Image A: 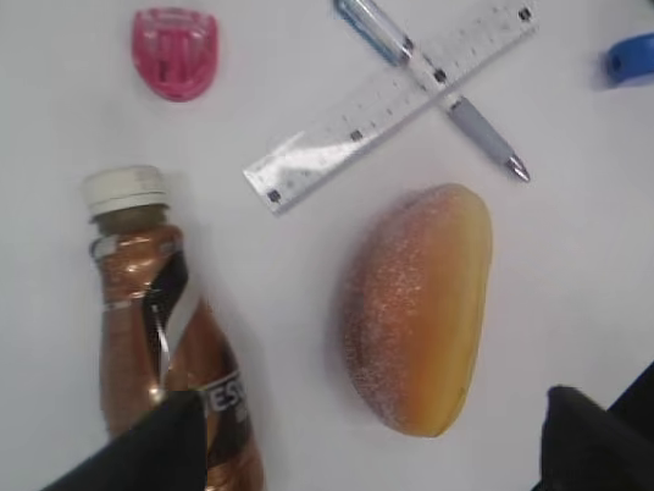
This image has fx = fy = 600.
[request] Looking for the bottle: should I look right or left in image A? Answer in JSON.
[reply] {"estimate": "left"}
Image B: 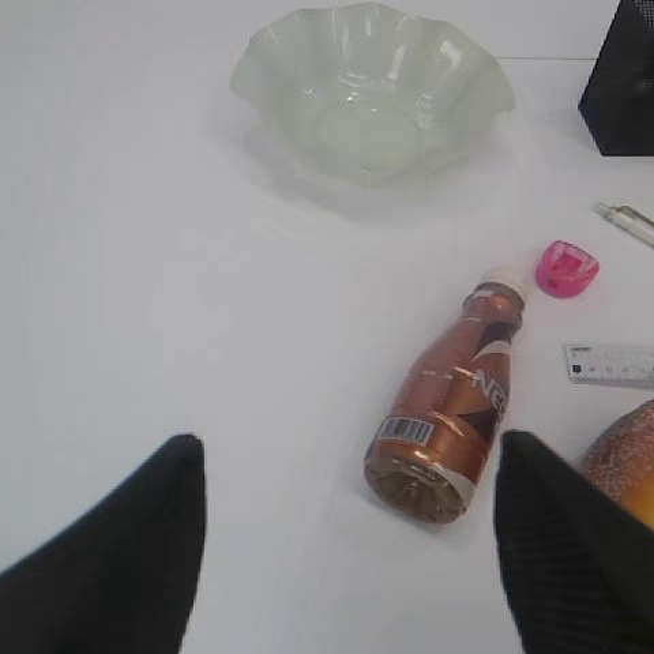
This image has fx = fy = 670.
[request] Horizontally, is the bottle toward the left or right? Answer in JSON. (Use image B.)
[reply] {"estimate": "right"}
